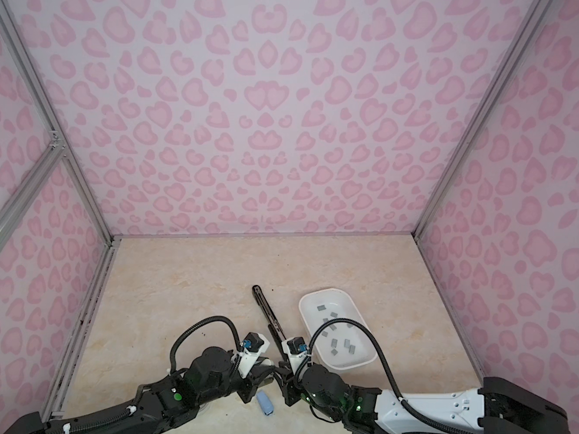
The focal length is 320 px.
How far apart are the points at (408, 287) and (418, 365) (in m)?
0.27
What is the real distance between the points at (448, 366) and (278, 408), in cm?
49.7
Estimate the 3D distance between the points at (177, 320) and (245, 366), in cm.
39.6
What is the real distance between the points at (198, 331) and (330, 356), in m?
0.51
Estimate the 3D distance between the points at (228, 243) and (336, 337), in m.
0.51
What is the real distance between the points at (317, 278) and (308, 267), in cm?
5.3
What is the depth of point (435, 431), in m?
0.52
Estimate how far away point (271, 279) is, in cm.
110.9
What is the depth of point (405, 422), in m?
0.55
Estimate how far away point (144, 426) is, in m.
0.54
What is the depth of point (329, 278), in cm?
110.7
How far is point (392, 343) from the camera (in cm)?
95.8
